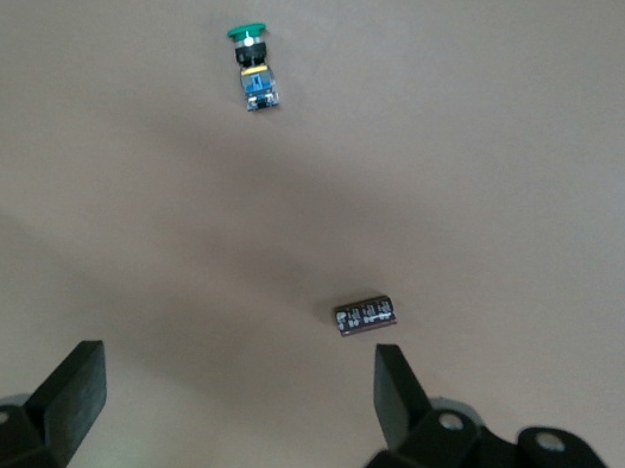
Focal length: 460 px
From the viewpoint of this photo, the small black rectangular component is 19 inches away.
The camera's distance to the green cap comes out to 17 inches.
